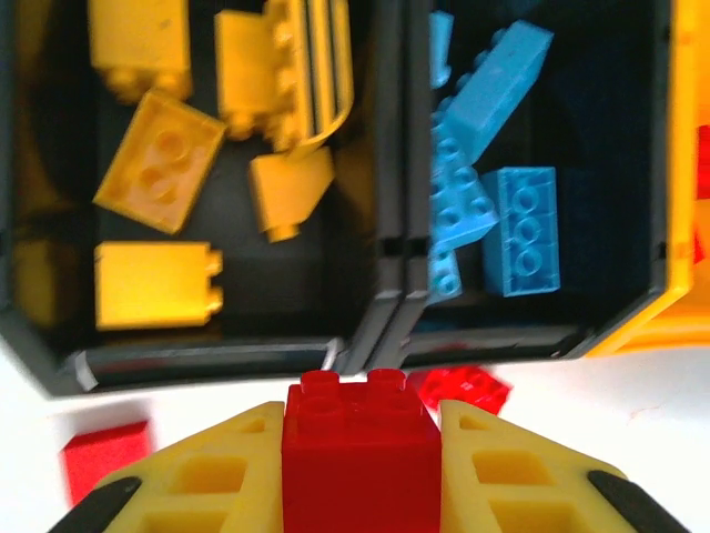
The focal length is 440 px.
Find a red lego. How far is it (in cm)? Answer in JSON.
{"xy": [361, 444], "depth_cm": 6.6}
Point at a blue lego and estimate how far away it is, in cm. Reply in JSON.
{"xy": [521, 255], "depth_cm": 22.3}
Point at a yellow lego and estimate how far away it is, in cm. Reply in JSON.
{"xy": [153, 180], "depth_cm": 17.3}
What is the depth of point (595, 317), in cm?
20.6
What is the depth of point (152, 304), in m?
0.165
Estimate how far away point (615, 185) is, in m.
0.197
